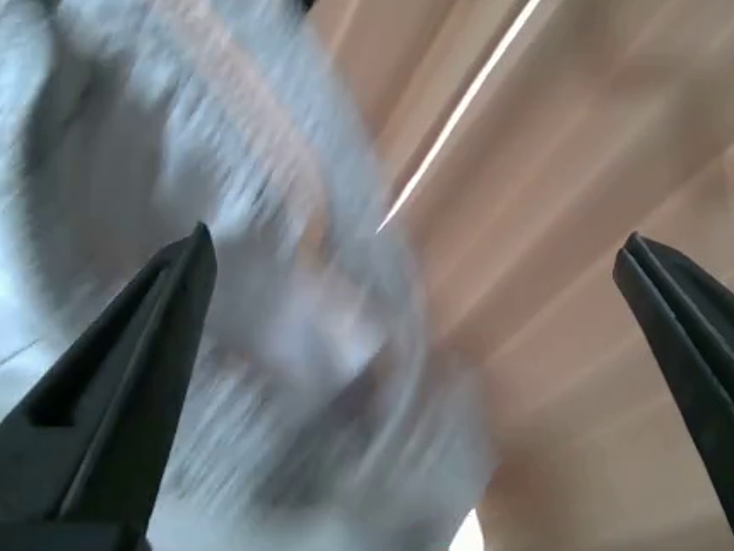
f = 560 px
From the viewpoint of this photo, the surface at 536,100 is 697mm away.
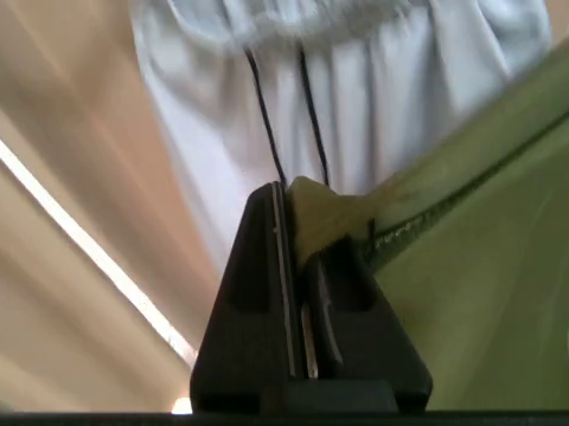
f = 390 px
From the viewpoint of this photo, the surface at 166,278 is 729mm away.
